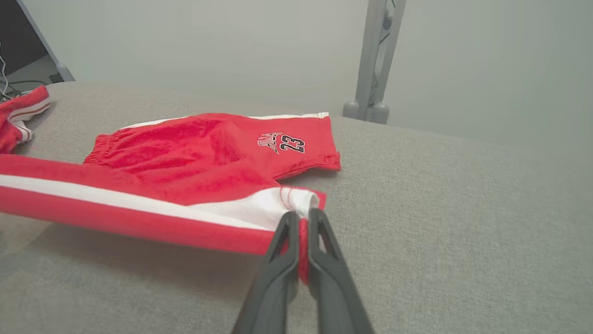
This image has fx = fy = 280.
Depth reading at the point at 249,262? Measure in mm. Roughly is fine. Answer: 241 mm from the camera.
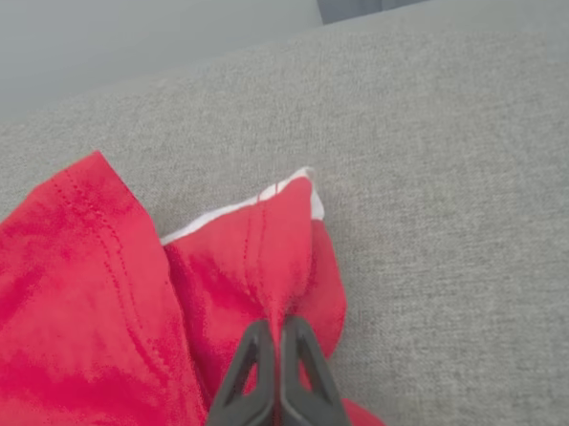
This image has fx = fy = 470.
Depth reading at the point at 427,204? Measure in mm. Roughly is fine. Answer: 145 mm from the camera.
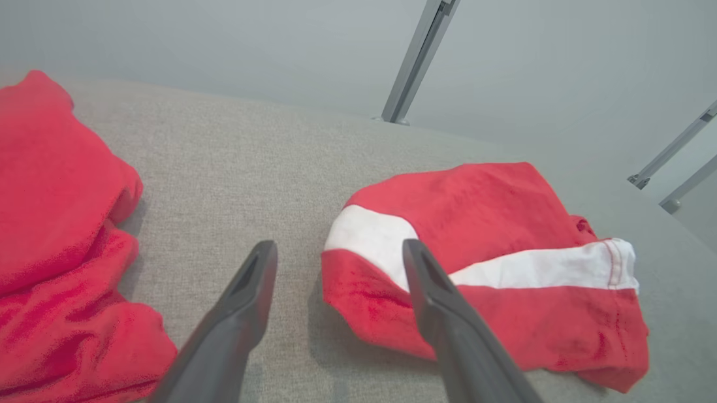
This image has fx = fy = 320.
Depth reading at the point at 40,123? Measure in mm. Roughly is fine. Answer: 168 mm from the camera.
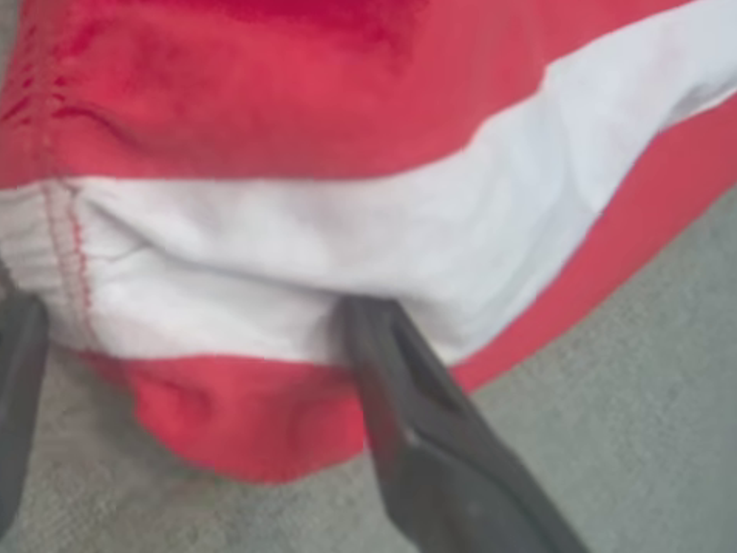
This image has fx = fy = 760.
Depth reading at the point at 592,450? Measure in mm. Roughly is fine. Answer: 184 mm from the camera.
